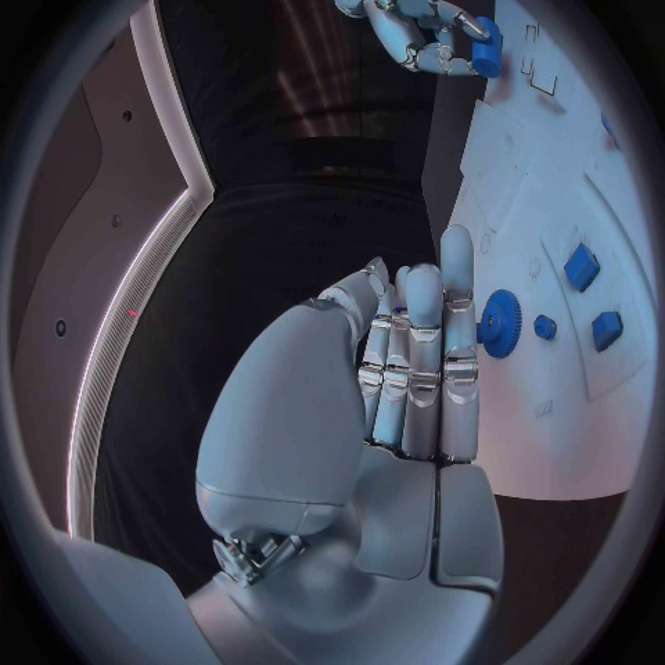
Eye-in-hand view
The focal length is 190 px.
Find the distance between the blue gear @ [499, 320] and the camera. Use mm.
approx. 152 mm
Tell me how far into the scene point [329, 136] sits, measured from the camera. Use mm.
approx. 897 mm
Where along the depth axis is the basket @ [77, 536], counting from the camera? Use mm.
not found
